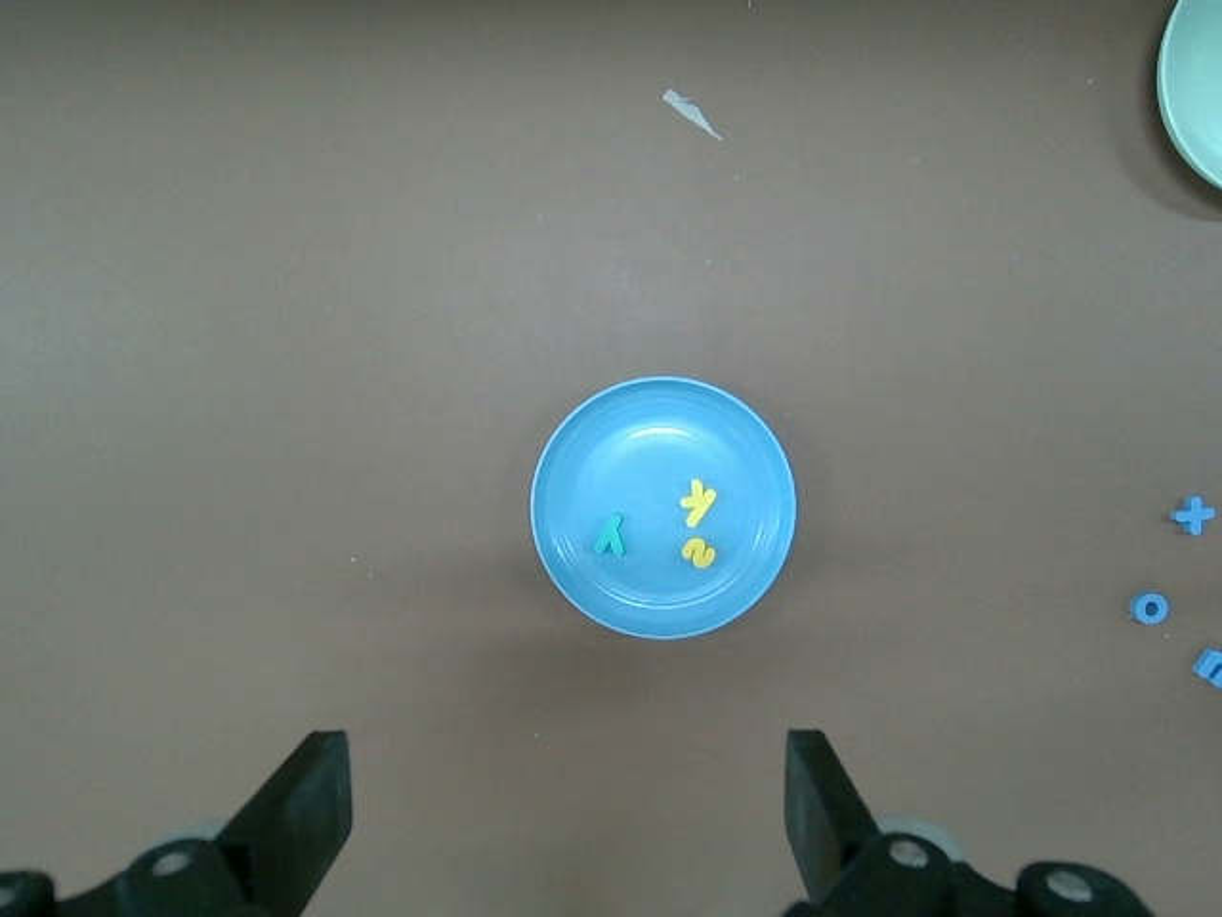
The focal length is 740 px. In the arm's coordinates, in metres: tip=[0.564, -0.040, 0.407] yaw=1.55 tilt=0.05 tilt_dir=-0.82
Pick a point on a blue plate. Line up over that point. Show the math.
Blue plate: at (663, 501)
Going straight down, the gripper lands at: (621, 484)
Offset right in the image ≈ 0.032 m
Offset up in the image ≈ -0.013 m
Image right, in the arm's axes = (cos(yaw), sin(yaw)) = (cos(1.55), sin(1.55)) = (0.021, 1.000)
Image up, in the arm's axes = (-sin(yaw), cos(yaw)) = (-1.000, 0.021)
Move = offset right * image right + offset up * image up = 0.032 * (0.021, 1.000) + (-0.013) * (-1.000, 0.021) = (0.014, 0.032) m
New position = tip + move = (0.564, -0.040) + (0.014, 0.032) = (0.578, -0.008) m
Distance to move = sqrt(0.014^2 + 0.032^2) = 0.035 m
Already lined up (within 0.02 m)? 0.035 >= 0.02, so no
